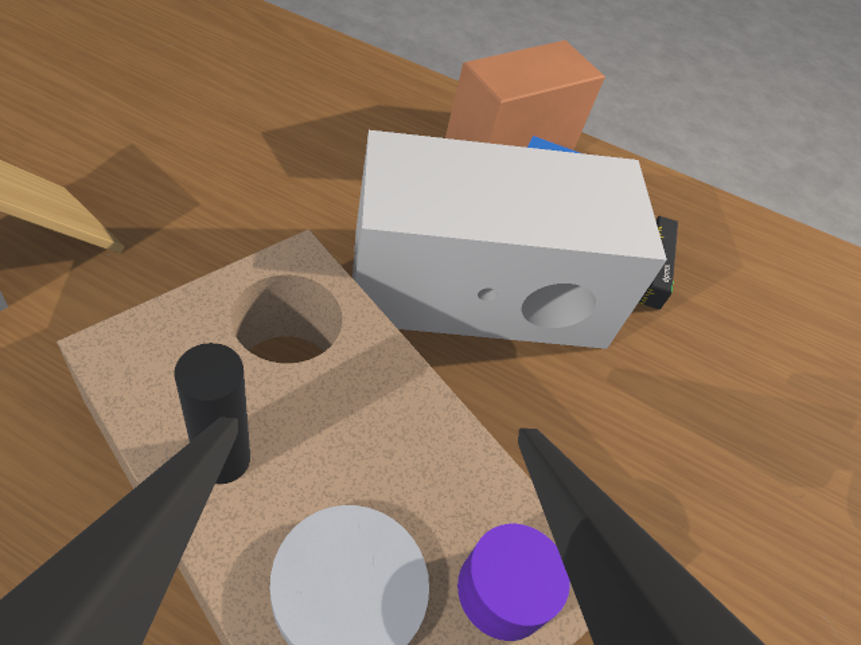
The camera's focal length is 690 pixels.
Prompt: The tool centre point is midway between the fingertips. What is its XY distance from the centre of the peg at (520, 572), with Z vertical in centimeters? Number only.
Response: 5.4

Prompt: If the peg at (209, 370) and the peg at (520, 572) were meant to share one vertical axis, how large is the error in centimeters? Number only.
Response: 10.9

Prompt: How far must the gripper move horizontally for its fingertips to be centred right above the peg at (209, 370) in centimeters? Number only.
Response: 5.8

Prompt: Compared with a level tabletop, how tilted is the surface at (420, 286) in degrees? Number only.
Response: 90

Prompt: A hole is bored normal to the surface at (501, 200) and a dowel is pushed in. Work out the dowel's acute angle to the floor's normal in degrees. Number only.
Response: 0

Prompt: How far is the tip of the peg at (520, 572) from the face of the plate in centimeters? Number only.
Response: 2.1

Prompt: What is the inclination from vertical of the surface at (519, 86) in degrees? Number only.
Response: 90

